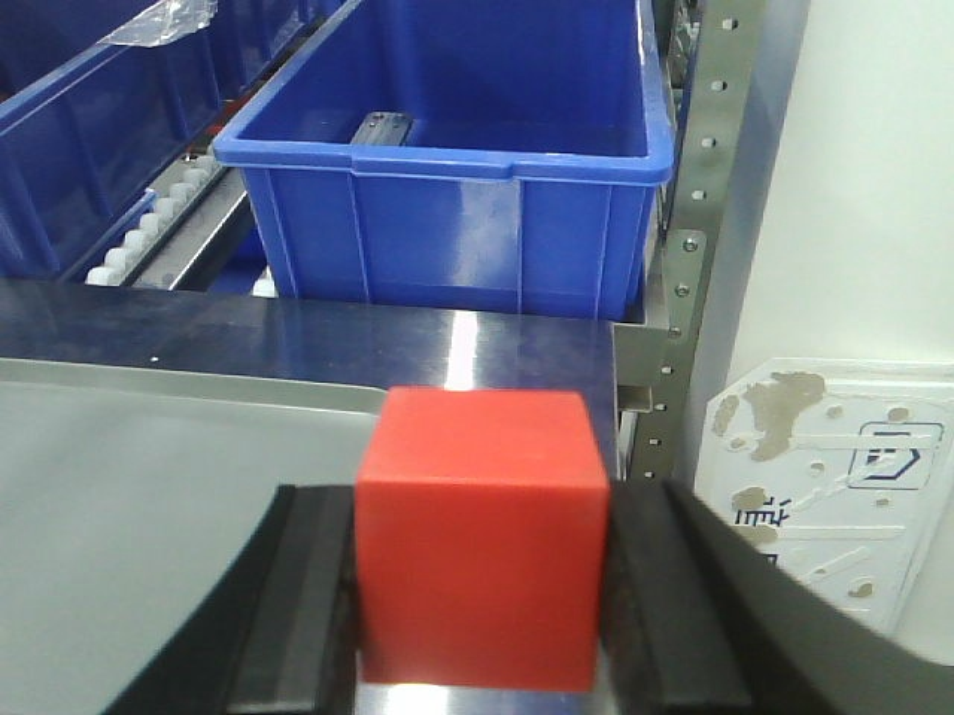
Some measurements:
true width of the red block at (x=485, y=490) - 3.4 centimeters
